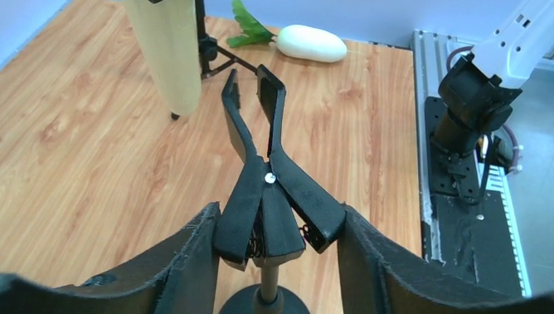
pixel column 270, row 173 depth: 14 centimetres
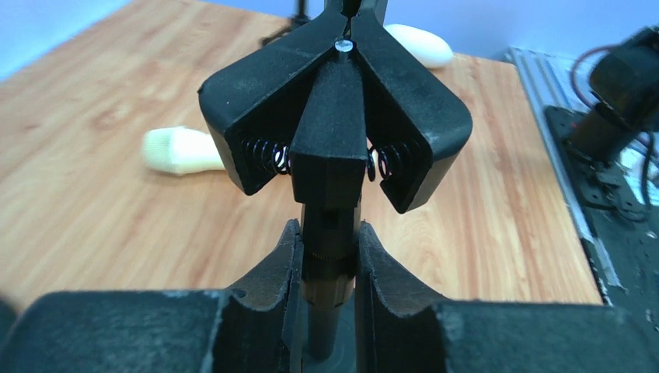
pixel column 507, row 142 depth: 46 centimetres
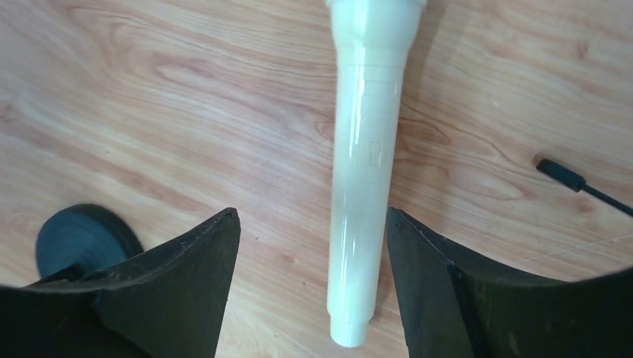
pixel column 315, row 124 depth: 21 centimetres
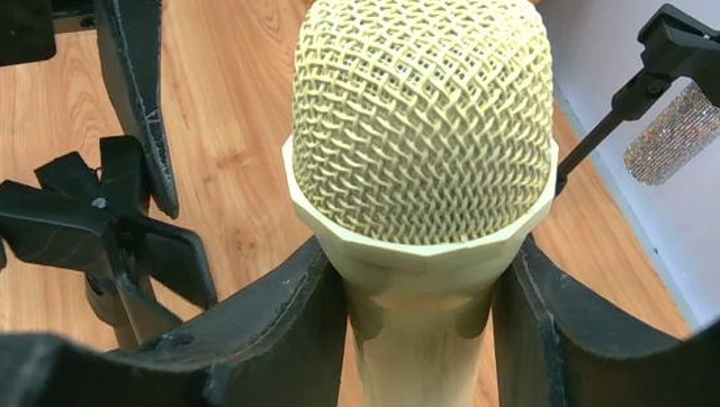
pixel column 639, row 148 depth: 39 centimetres
